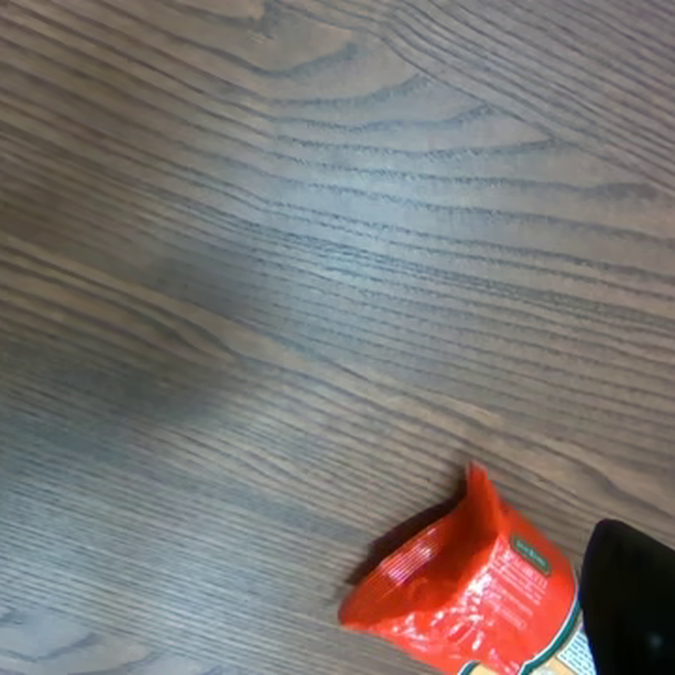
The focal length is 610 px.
From the tips of the fingers, how far forward along the approach axis is the orange pack, in centimetres?
11.6
what's the in-plane offset to the orange pack from the tool tip's line
Give it in centimetres. Use signs: + is right and up.
[9.4, -14.5]
